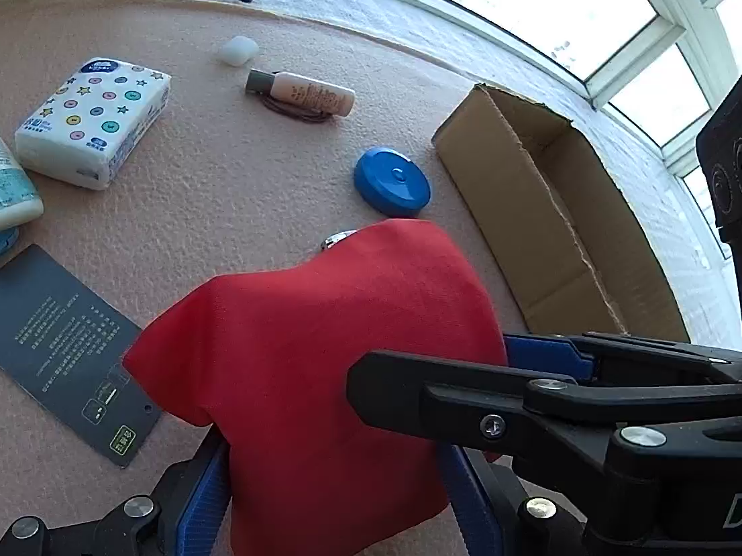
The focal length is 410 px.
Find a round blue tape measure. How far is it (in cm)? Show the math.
Position in the image: (390, 180)
Edges: (359, 159), (423, 207)
Apparent size = sqrt((423 - 359)^2 + (207 - 159)^2) = 80 px
Physical size ≈ 4.7 cm
Distance = focal length * physical size / apparent size = 410 * 4.7 / 80 = 24.1 cm
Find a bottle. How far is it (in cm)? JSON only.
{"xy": [296, 90], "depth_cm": 23.4}
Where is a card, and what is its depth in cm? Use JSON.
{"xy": [35, 320], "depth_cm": 13.1}
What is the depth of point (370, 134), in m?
0.270
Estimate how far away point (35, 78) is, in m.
0.169
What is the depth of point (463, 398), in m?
0.079
